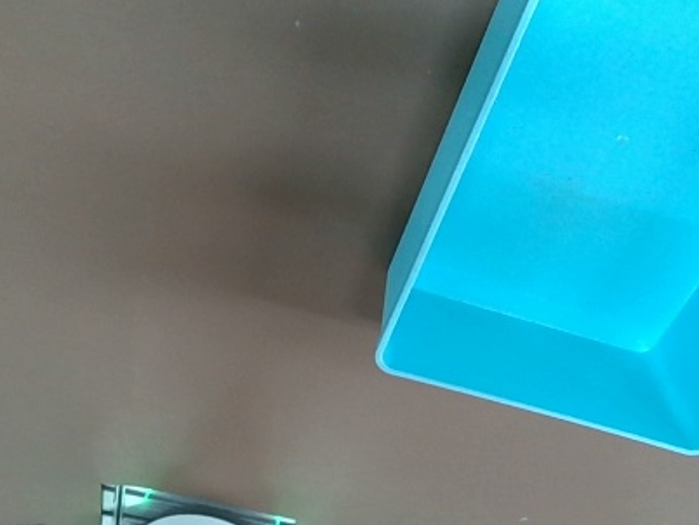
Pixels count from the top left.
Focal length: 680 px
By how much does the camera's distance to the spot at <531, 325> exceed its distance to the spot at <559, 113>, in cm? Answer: 7.3
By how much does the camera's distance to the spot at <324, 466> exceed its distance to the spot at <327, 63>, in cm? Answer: 18.0
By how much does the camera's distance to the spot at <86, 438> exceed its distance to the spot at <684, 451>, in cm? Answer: 14.9
